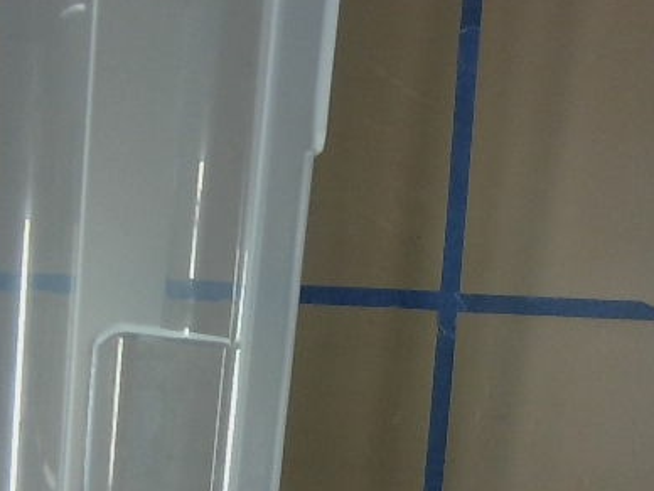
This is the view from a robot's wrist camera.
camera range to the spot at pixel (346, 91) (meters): 0.393
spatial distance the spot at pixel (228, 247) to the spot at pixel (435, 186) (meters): 0.110
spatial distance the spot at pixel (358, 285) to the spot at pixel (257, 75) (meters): 0.117
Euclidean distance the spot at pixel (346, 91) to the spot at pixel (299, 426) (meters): 0.175
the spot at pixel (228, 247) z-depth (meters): 0.399
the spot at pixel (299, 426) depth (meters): 0.414
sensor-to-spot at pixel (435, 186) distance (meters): 0.401
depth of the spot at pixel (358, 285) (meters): 0.405
